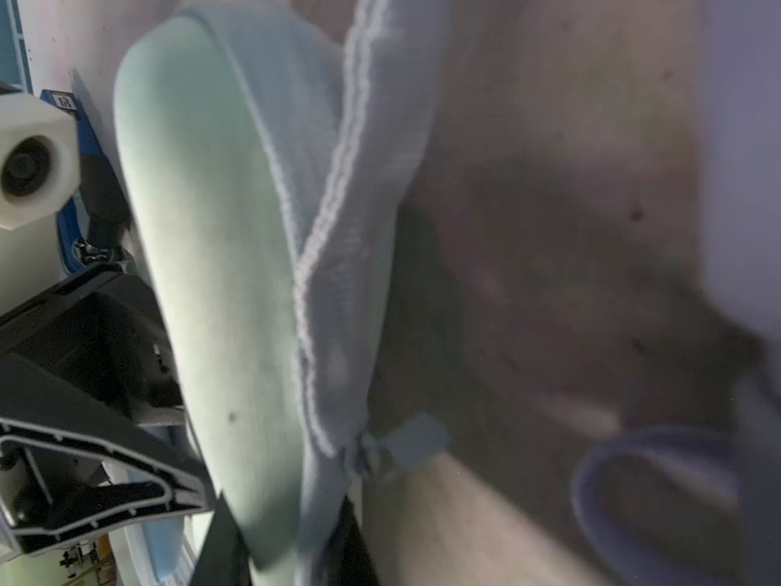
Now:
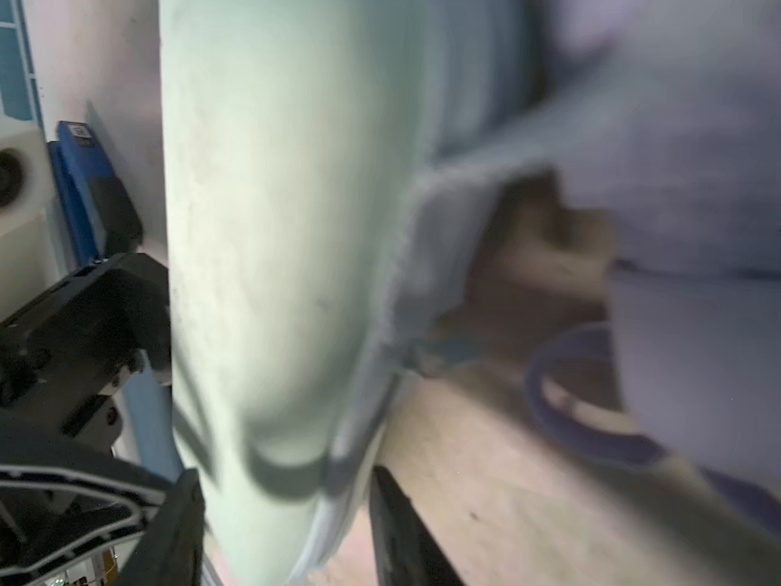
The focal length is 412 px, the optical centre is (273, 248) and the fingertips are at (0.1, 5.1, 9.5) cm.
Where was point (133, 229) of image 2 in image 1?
[120, 215]
